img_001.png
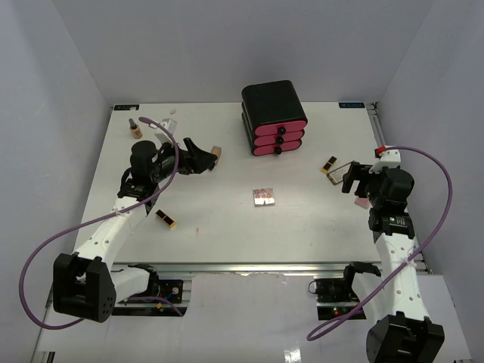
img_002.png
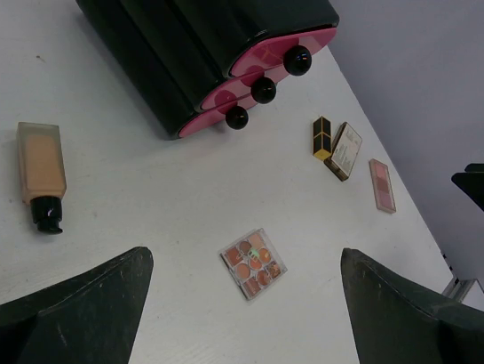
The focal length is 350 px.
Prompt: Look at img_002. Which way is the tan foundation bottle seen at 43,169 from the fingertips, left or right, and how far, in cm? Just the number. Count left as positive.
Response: 18.1

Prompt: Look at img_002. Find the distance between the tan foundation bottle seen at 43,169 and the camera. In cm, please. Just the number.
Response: 29.9

